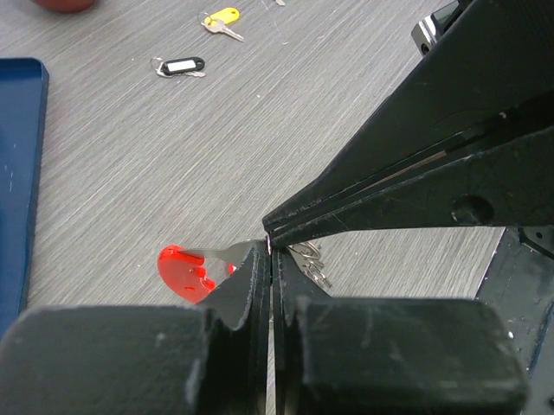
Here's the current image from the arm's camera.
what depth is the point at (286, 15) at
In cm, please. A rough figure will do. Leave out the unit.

44

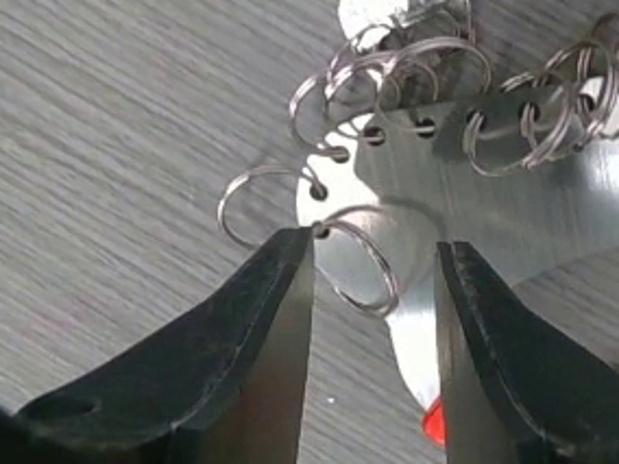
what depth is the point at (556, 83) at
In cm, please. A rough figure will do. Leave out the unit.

15

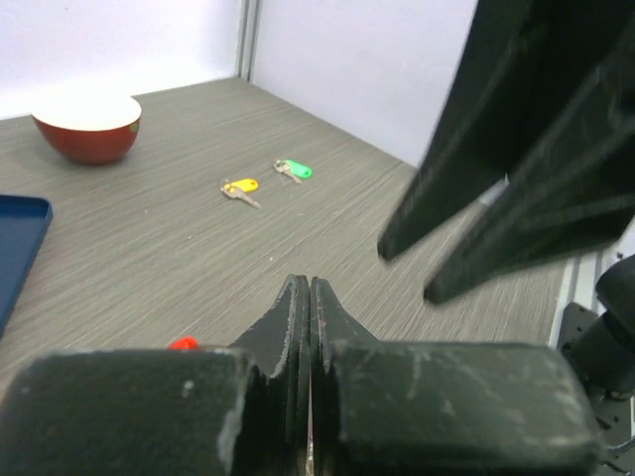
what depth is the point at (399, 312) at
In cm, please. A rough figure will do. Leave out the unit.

41

